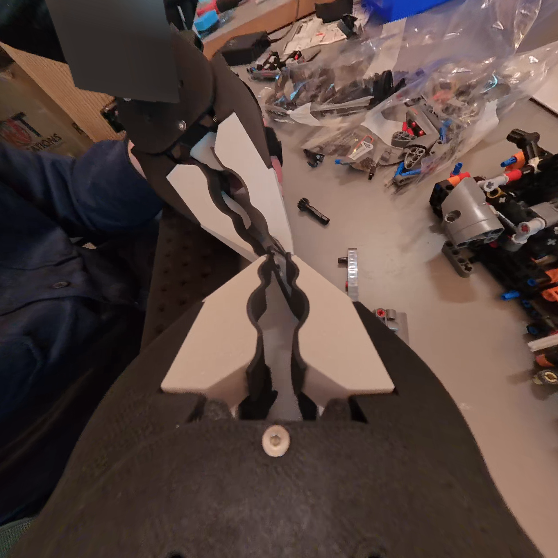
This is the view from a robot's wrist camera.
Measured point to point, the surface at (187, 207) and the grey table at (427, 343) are 196 millimeters apart.
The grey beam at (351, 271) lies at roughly 199 millimeters from the camera.
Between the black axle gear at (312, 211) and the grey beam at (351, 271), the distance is 82 millimeters.
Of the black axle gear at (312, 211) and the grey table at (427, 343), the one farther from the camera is the black axle gear.
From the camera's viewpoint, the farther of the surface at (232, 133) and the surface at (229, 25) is the surface at (229, 25).
